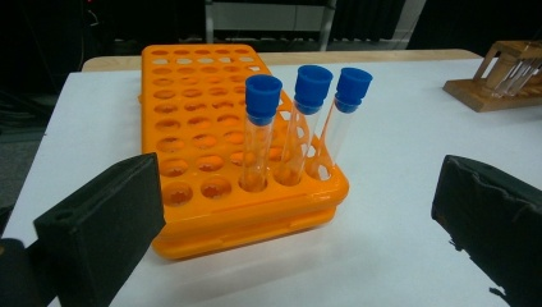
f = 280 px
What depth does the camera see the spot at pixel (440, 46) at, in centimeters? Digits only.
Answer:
134.8
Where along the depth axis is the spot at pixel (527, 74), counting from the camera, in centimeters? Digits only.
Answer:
38.8
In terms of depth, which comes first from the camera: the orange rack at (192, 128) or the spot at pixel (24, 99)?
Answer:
orange rack at (192, 128)
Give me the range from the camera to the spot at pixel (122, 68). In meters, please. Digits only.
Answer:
0.399
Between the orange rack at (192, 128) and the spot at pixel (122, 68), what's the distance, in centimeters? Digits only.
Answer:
27.3
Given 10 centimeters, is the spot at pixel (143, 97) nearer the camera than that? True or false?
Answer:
false
